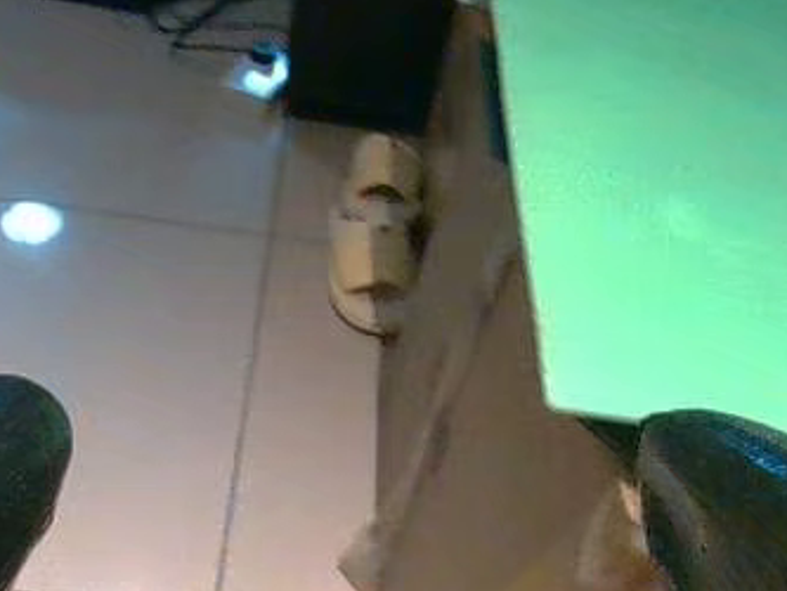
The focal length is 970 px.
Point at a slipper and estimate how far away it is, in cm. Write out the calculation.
Pixel: (372, 273)
Edge pixels: (369, 331), (374, 222)
Size in the image = sqrt((374 - 369)^2 + (331 - 222)^2) = 109 px
True size ≈ 13.3 cm
Distance = focal length * true size / size in the image = 970 * 13.3 / 109 = 118.4 cm
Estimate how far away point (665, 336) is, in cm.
37.0
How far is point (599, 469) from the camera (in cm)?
41.1
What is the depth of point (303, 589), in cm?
90.7
